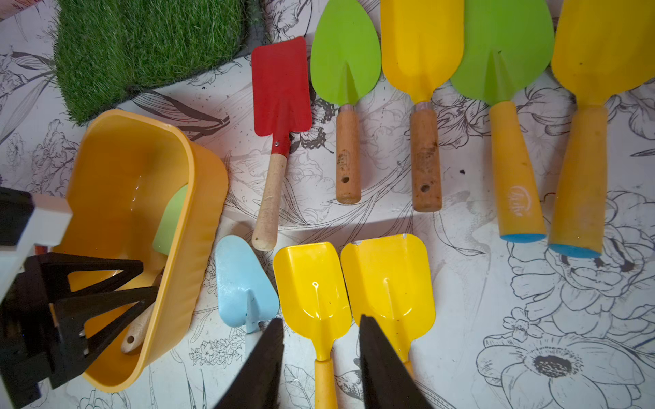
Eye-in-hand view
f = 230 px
The remaining forward travel before the fingers are even with the red shovel is 207 mm.
For the TCP to aim directly at the red shovel, the required in-plane correction is 45 mm to the left and 85 mm up.
